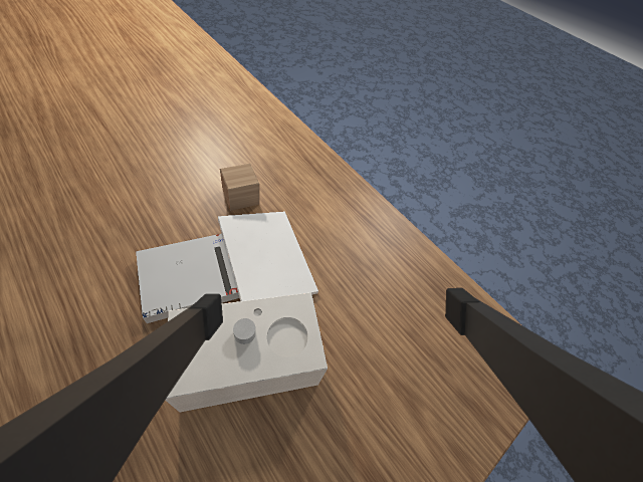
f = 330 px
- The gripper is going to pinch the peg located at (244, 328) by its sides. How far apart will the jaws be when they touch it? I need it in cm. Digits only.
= 2
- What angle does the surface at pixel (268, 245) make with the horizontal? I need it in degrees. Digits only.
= 11
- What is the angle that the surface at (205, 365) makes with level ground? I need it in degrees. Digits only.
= 0
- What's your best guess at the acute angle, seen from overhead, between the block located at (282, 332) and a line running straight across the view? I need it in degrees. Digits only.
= 12
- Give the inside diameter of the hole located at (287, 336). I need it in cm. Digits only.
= 3
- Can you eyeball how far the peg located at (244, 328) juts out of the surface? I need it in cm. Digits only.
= 1
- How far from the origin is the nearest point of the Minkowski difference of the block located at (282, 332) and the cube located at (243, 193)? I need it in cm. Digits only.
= 15
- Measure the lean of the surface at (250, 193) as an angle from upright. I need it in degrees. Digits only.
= 0
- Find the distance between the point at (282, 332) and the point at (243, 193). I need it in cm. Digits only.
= 19
